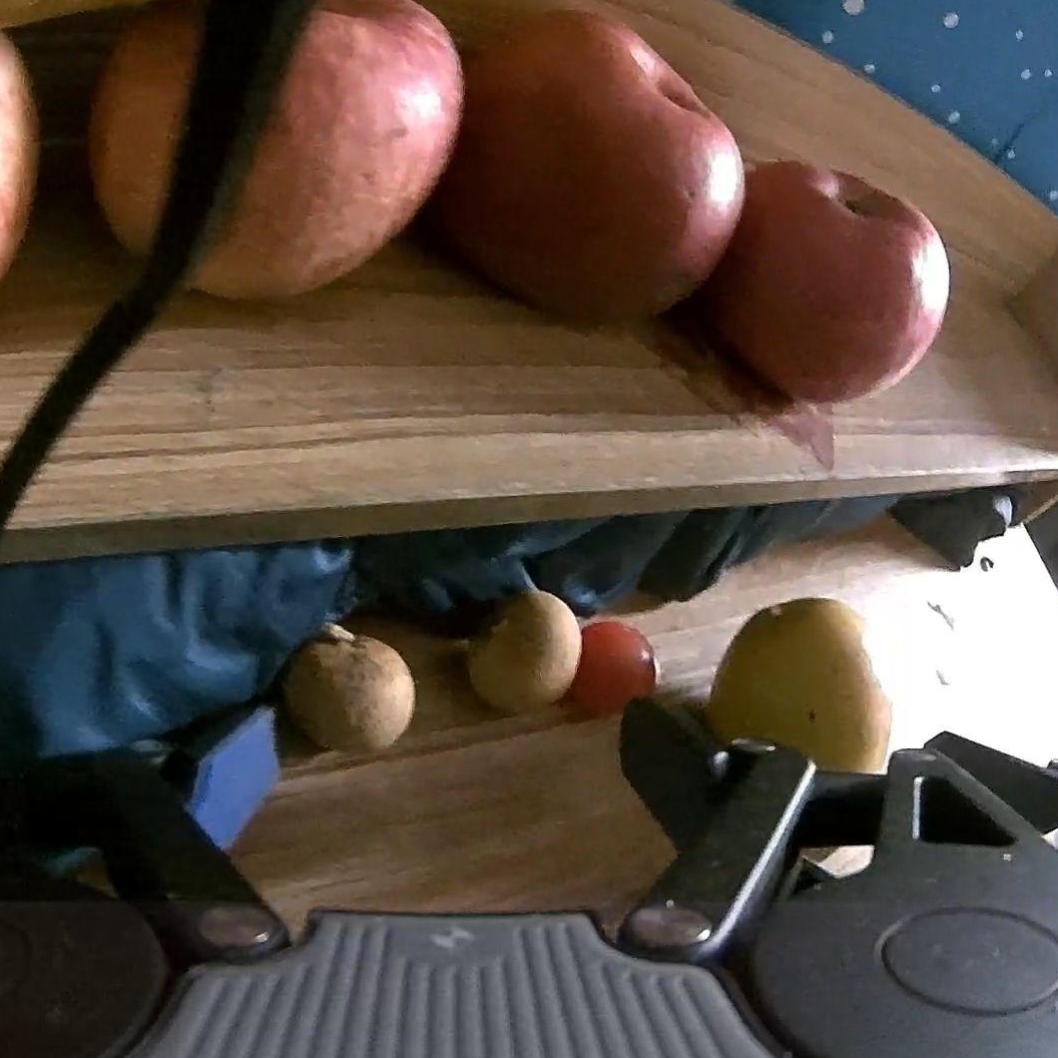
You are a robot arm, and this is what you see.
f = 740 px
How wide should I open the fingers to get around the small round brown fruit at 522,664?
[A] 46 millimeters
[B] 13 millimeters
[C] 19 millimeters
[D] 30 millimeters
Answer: [D]
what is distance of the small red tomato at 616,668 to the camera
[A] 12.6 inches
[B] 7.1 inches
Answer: [B]
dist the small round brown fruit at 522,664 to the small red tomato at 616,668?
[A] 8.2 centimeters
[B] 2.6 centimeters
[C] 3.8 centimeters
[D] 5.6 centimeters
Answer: [B]
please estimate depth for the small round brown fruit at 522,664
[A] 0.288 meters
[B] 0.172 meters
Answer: [B]
